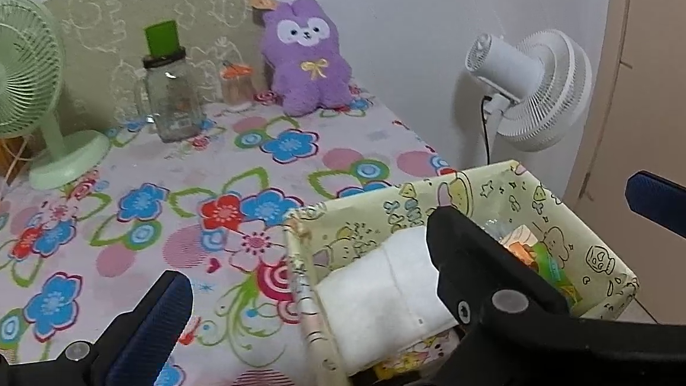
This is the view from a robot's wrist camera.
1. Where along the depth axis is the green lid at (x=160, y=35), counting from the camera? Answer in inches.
18.5 in from the camera.
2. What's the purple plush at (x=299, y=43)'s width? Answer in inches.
About 4.6 in across.
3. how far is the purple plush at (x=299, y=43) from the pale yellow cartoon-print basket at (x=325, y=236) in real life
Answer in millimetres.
My estimate is 414 mm.
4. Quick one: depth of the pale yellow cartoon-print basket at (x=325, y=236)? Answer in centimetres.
That's 25.5 cm.
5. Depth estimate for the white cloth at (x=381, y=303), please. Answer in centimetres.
Its depth is about 20.6 cm.
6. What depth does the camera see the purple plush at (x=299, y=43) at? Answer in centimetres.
I'd say 57.6 cm.
